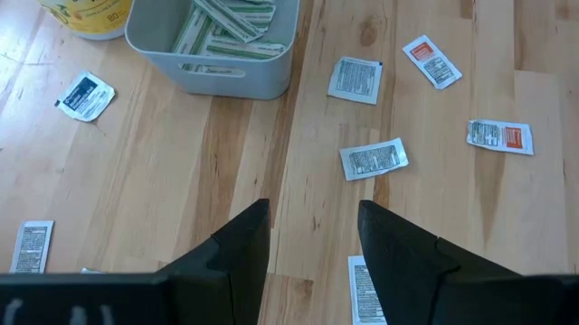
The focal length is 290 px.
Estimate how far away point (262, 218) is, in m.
0.088
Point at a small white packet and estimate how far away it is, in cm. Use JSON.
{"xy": [422, 52], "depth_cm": 31.2}
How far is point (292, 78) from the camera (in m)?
0.310
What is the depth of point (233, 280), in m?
0.058
